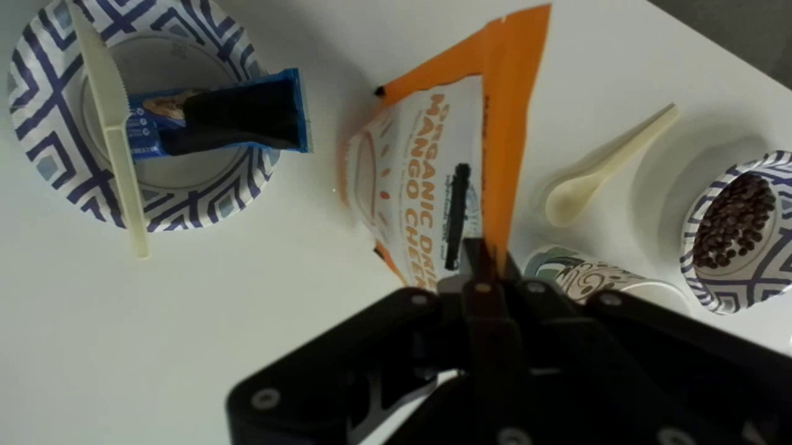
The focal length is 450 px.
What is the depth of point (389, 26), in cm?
33.2
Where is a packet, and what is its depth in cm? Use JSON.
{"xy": [188, 121], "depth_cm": 28.0}
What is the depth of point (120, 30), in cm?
28.3
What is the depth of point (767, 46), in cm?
138.1
